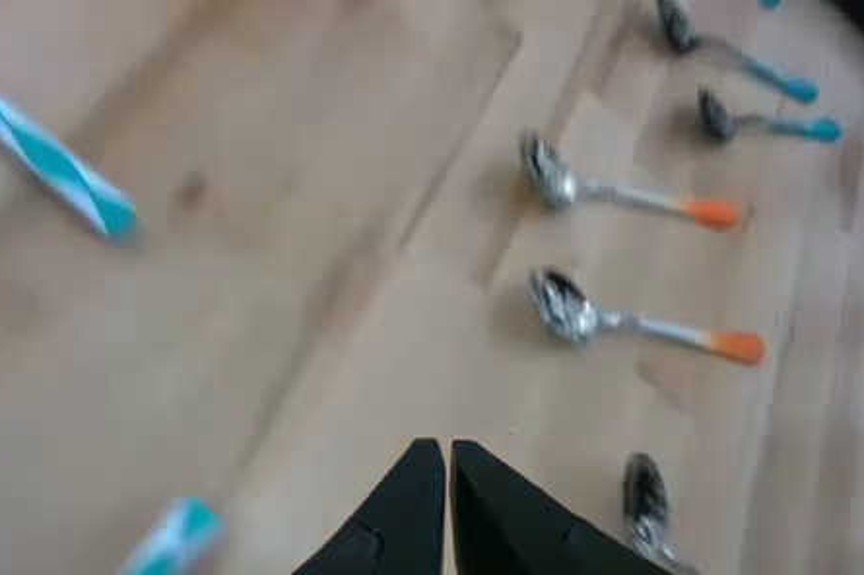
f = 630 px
Query: After rotating the image 360 degrees, is the light-blue patterned handle near x=101, y=202 on the right or left of the spoon near x=684, y=39?
Result: left
Query: If the picture were rotated 90 degrees to the right, would the light-blue patterned handle near x=101, y=202 sit below or above the spoon near x=684, y=39?
Result: above
Query: Treating the picture as a map oriented with south at the top, which is further south: the spoon near x=684, y=39 or the light-blue patterned handle near x=101, y=202?
Result: the spoon
